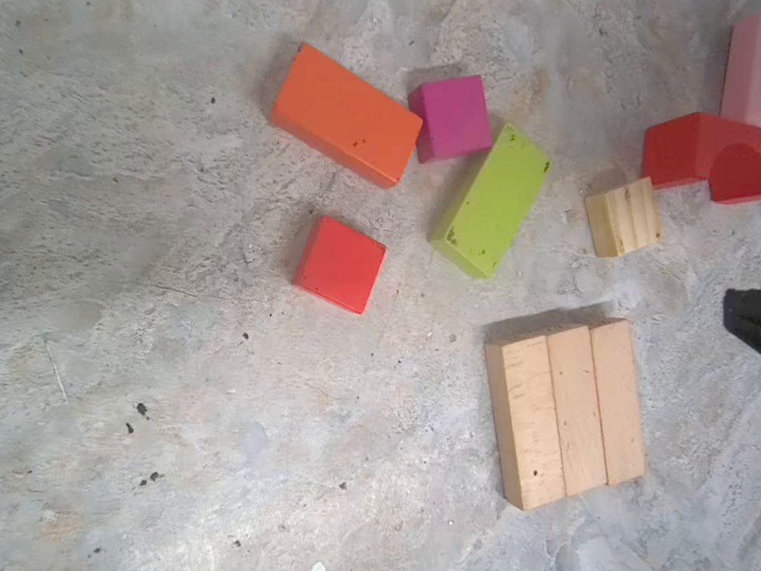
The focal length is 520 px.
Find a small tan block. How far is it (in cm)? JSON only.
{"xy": [619, 211], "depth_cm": 25.5}
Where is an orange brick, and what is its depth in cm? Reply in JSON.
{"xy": [334, 111], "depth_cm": 21.2}
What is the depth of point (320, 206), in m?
0.228
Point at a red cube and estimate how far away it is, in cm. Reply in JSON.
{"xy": [344, 257], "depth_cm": 21.6}
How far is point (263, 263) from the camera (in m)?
0.222
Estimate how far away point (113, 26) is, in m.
0.202
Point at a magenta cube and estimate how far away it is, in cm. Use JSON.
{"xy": [448, 105], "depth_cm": 22.6}
